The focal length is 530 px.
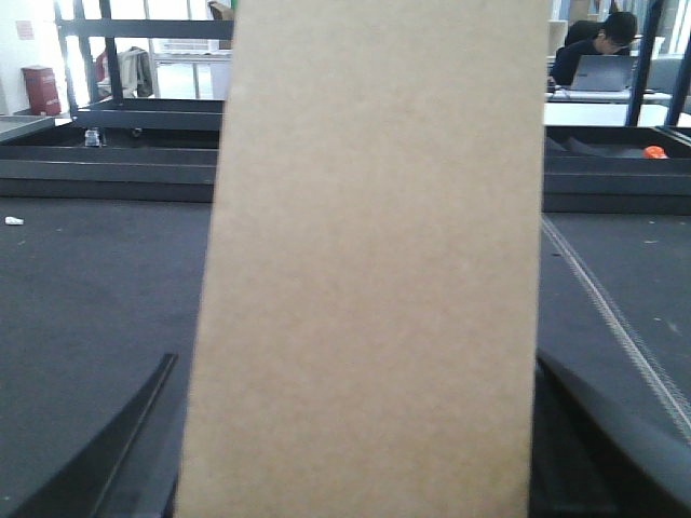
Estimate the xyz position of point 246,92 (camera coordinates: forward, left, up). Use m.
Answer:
(0.094, 0.017, 0.026)

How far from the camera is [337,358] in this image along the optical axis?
0.09 meters

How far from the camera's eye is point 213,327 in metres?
0.09

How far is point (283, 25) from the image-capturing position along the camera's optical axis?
9.4cm

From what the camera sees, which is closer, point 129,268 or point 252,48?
point 252,48

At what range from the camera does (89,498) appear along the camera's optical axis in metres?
0.07

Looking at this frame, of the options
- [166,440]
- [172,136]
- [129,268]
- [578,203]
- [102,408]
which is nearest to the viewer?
[166,440]

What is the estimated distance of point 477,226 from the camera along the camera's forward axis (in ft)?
0.29

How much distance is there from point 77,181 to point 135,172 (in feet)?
0.48

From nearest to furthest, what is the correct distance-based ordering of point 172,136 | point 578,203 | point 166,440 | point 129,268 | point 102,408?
point 166,440, point 102,408, point 129,268, point 578,203, point 172,136

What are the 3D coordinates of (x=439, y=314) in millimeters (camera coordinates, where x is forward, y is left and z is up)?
(88, -16, -12)

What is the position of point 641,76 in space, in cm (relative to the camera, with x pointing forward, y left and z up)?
(181.2, -100.2, 56.0)

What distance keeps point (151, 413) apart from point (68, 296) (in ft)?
2.53

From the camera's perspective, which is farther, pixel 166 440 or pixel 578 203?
pixel 578 203

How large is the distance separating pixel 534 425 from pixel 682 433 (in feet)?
1.75

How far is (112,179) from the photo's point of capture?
1153 millimetres

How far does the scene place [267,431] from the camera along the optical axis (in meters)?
0.09

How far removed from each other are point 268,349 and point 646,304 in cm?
78.1

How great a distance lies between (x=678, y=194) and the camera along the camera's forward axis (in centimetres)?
102.3

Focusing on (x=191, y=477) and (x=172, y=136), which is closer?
(x=191, y=477)

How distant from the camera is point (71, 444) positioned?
0.50 m

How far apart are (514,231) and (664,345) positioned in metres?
0.68
